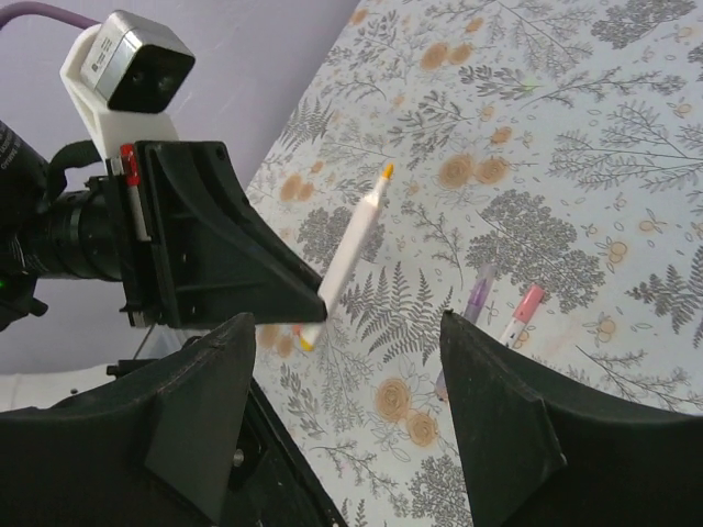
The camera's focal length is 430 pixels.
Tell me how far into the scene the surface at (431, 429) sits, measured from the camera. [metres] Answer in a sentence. I'd estimate 0.369 metres.
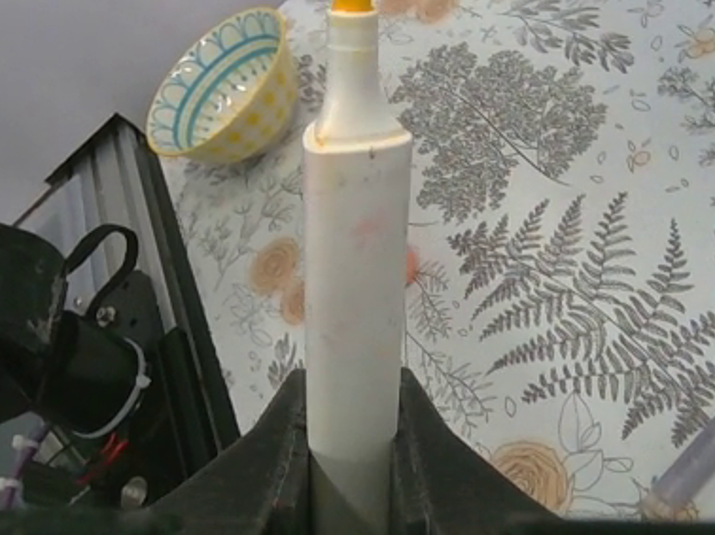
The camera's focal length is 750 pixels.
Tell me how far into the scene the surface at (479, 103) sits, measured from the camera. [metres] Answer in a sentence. I'd estimate 0.420 metres.
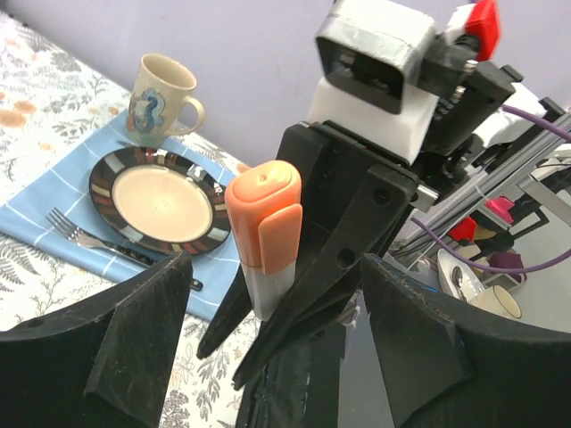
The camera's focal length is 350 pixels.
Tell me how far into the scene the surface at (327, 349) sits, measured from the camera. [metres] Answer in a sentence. I'd estimate 0.553 metres.
